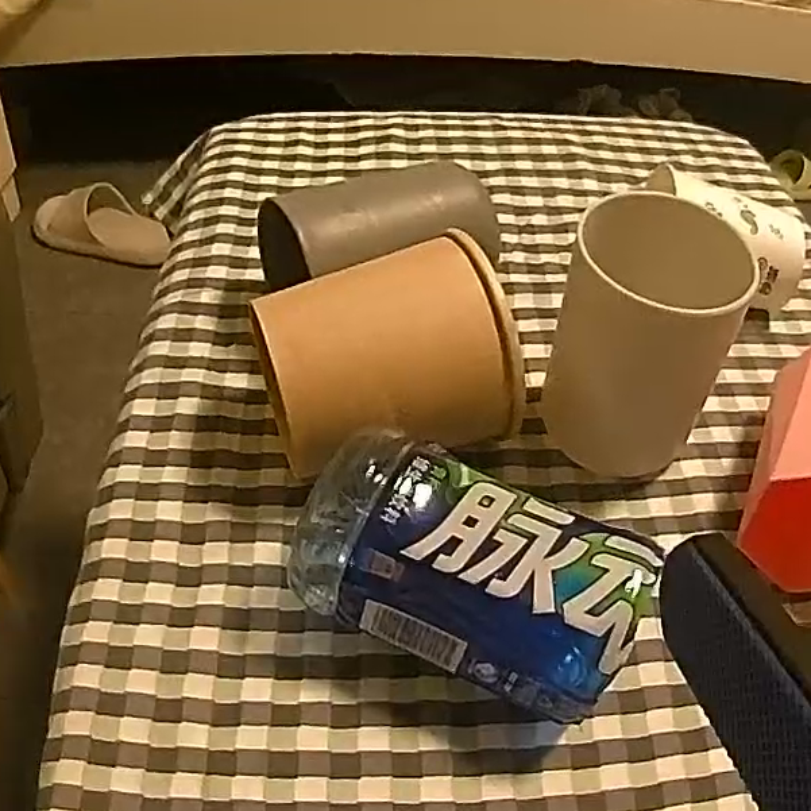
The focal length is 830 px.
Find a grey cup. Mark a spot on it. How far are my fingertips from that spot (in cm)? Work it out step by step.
Where the fingertips would meet: at (317, 520), depth ≈ 13.1 cm
Grey cup: at (378, 223), depth ≈ 36.4 cm
Ahead = object depth - fingertip depth = 36.4 - 13.1 = 23.3 cm
Right of the fingertips ≈ 2.6 cm
Down from the fingertips ≈ -7.0 cm
Distance = √(ahead² + right² + down²) = √(23.3² + 2.6² + (-7.0)²) = 24.5 cm
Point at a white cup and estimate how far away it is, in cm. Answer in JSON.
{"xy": [641, 351], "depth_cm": 27.7}
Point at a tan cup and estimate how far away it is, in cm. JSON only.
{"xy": [392, 344], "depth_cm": 29.5}
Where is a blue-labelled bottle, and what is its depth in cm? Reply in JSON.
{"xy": [479, 582], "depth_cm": 22.8}
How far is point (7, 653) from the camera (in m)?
0.780
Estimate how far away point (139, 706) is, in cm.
25.7
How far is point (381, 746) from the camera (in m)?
0.246
